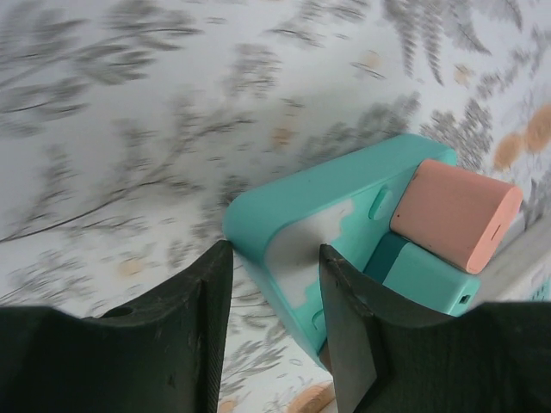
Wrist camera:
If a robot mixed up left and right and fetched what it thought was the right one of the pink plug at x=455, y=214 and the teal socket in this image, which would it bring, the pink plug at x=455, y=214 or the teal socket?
the teal socket

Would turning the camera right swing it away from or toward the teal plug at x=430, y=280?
toward

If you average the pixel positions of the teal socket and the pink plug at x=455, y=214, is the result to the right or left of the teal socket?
right

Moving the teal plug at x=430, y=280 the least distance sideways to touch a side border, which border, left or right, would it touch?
right

